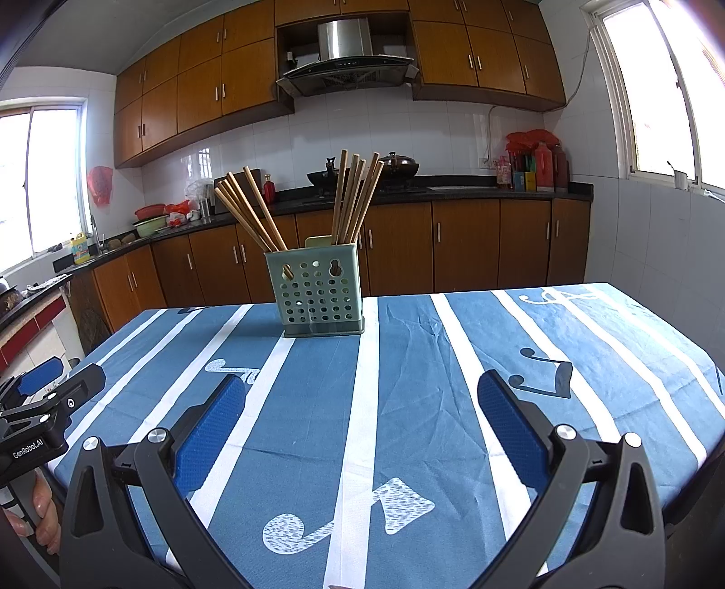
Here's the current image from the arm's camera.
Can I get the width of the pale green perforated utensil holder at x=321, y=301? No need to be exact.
About 13 centimetres.

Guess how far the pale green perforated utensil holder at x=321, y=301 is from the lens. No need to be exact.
It's roughly 42 centimetres from the lens.

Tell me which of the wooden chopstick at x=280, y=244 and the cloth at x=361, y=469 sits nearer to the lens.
Going with the cloth.

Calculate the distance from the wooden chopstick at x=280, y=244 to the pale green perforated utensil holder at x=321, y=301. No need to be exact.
Somewhere around 10 centimetres.

